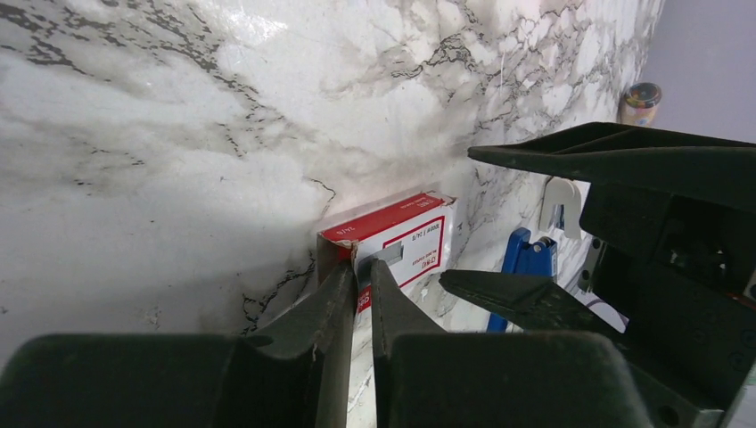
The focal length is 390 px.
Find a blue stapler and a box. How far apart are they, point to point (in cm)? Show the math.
Blue stapler: at (529, 258), depth ~ 32.8 cm
Box: at (400, 234), depth ~ 15.8 cm
Offset in the image plane ~ 12.1 cm
Depth offset = 32.8 - 15.8 = 17.0 cm
Straight-line distance = sqrt(offset in the image plane**2 + depth offset**2) = sqrt(12.1**2 + 17.0**2) = 20.9 cm
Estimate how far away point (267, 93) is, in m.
0.109
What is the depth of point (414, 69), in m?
0.157
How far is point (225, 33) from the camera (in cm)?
9.5
